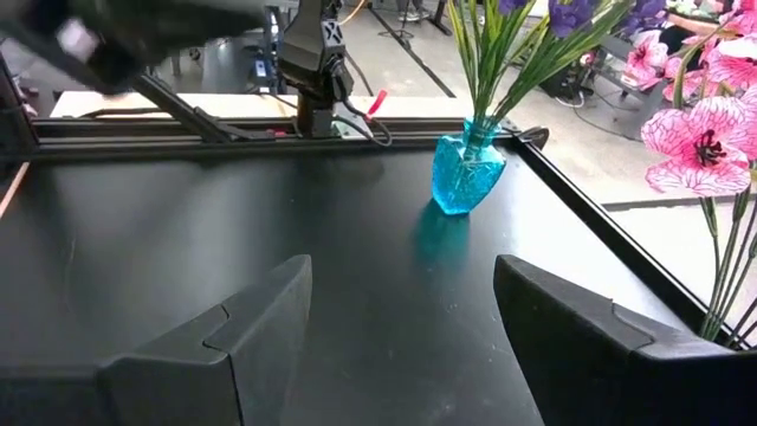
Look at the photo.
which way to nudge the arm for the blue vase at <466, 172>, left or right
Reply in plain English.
In the photo, the blue vase at <466, 172> is found to the right of the gripper.
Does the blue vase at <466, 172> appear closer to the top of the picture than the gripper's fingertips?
Yes.
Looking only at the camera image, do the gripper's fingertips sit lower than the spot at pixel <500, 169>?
Yes.
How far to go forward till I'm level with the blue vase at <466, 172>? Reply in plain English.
The fingertips would draw even with the blue vase at <466, 172> after a forward move of 35.8 centimeters.
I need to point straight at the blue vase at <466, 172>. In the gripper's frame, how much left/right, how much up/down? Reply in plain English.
The sideways and vertical offset from the gripper's axis to the blue vase at <466, 172> is 9.9 centimeters right and 6.7 centimeters down.
